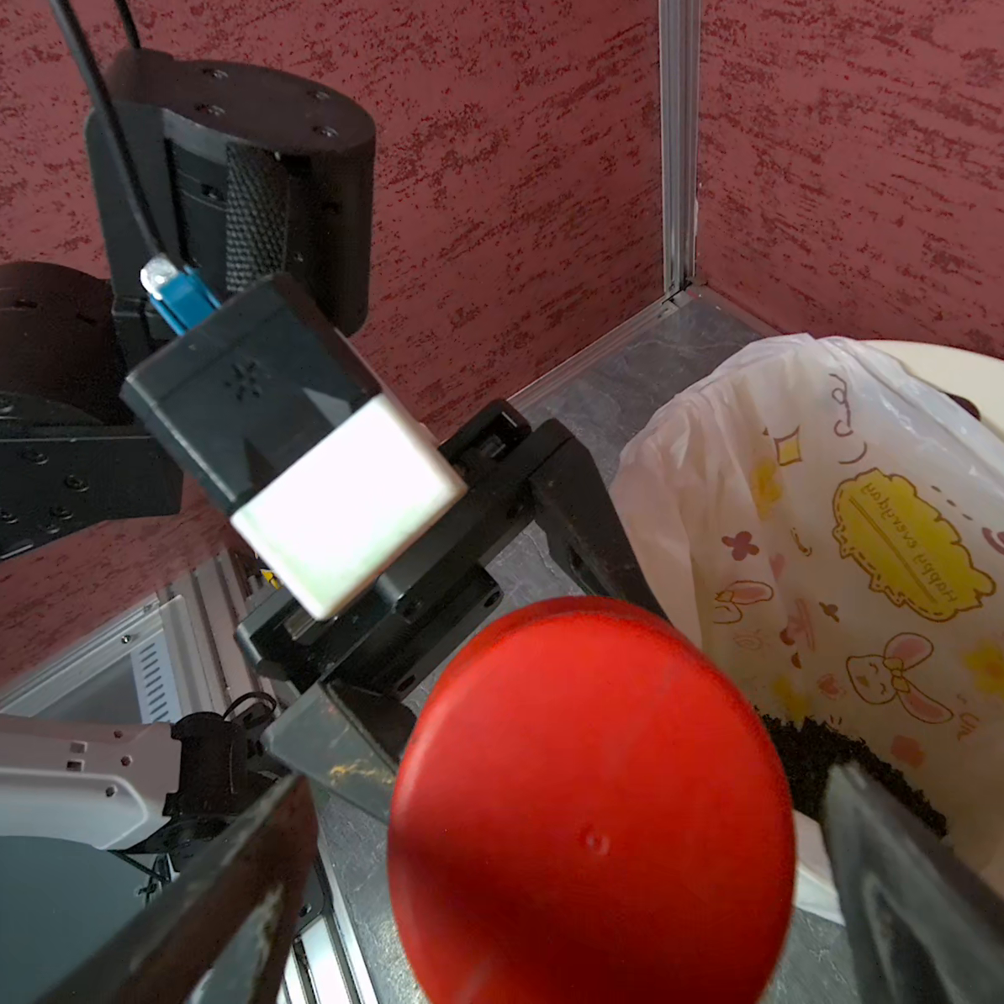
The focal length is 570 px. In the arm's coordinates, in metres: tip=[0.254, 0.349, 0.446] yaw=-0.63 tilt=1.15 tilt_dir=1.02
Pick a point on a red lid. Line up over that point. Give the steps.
Red lid: pixel (593, 820)
Going straight down, the gripper lands at: (567, 812)
Gap right in the picture ≈ 0.005 m
Gap up in the picture ≈ -0.002 m
Picture right, in the arm's axes = (cos(yaw), sin(yaw)) = (cos(-0.63), sin(-0.63)) = (0.808, -0.589)
Picture up, in the arm's axes = (-sin(yaw), cos(yaw)) = (0.589, 0.808)
Move = gap right × picture right + gap up × picture up = 0.005 × (0.808, -0.589) + (-0.002) × (0.589, 0.808) = (0.003, -0.005) m
New position = tip + move = (0.254, 0.349) + (0.003, -0.005) = (0.257, 0.344) m
Distance to move = √(0.003² + (-0.005)²) = 0.006 m
Already lined up (within 0.02 m)? 0.006 < 0.02, so yes
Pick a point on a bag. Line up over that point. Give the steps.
Bag: pixel (918, 599)
Going straight down, the gripper lands at: (567, 812)
Gap right in the picture ≈ 0.184 m
Gap up in the picture ≈ 0.158 m
Picture right, in the arm's axes = (cos(yaw), sin(yaw)) = (cos(-0.63), sin(-0.63)) = (0.808, -0.589)
Picture up, in the arm's axes = (-sin(yaw), cos(yaw)) = (0.589, 0.808)
Move = gap right × picture right + gap up × picture up = 0.184 × (0.808, -0.589) + 0.158 × (0.589, 0.808) = (0.242, 0.019) m
New position = tip + move = (0.254, 0.349) + (0.242, 0.019) = (0.496, 0.368) m
Distance to move = √(0.242² + 0.019²) = 0.243 m
Already lined up (within 0.02 m)? 0.243 ≥ 0.02, so no
